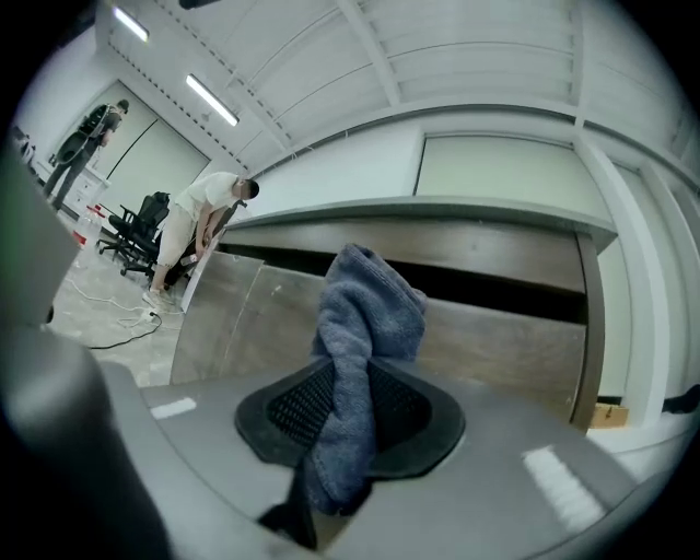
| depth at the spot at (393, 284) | 10.4cm |
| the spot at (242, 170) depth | 283.2cm |
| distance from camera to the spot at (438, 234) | 12.6cm |
